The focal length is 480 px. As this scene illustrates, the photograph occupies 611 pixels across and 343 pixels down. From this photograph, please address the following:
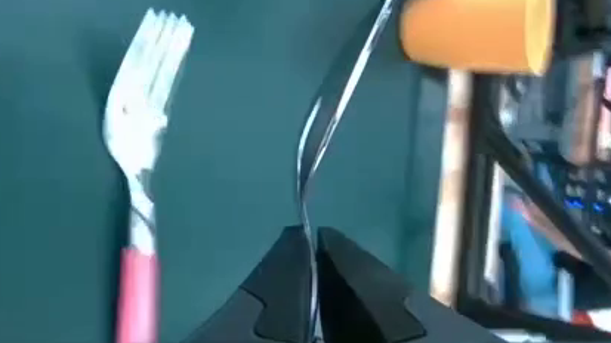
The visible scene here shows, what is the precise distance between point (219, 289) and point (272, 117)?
4.10 inches

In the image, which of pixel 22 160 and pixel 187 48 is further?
pixel 187 48

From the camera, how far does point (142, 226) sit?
206 millimetres

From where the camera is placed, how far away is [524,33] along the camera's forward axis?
0.351 meters

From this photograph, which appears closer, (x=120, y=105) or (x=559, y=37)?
(x=120, y=105)

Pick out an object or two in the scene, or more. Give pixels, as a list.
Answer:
- metal stem (312, 294)

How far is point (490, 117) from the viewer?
586 millimetres

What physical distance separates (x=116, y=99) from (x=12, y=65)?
4.1 centimetres

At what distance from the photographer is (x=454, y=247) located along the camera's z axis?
58.9 cm

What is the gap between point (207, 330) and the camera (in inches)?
2.41

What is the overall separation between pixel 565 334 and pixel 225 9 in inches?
19.90

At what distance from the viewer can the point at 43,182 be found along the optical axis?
0.579ft

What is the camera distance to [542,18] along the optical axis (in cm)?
37.7

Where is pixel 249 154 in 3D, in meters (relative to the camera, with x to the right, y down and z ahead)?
(-0.033, -0.010, 0.272)

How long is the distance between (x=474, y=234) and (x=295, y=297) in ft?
1.865

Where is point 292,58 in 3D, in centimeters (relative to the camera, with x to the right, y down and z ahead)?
(-0.9, -7.0, 29.5)

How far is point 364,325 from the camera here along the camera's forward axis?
0.227 ft

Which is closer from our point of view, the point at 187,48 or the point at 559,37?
the point at 187,48
